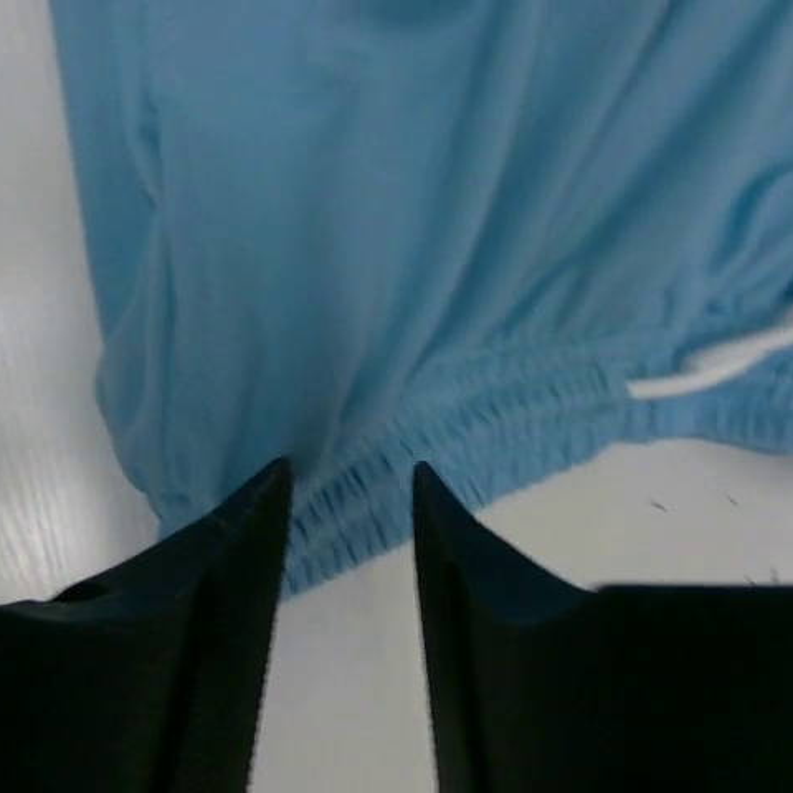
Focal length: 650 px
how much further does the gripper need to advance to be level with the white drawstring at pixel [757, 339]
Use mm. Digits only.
71

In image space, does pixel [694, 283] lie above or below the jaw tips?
Above

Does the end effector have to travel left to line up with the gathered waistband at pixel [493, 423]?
No

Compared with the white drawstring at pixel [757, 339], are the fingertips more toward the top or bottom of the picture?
Bottom

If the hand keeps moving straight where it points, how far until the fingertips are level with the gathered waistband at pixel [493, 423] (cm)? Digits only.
3.7

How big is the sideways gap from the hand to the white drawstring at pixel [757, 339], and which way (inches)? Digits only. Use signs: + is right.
5.2

